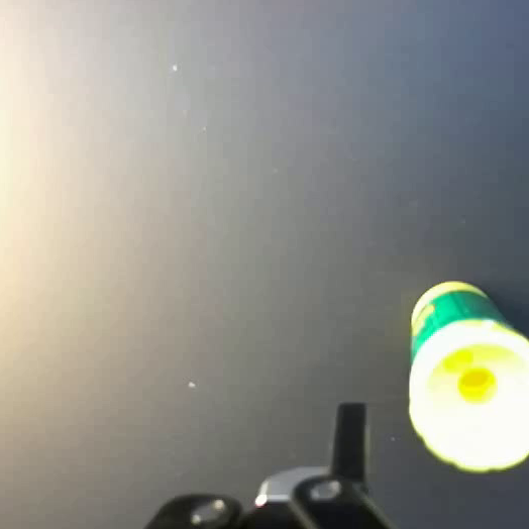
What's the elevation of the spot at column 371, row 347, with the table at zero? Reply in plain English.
Measured up from the table, the spot at column 371, row 347 is at 0.0 cm.
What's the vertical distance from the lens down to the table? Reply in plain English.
The lens's height over the table is 27.0 cm.
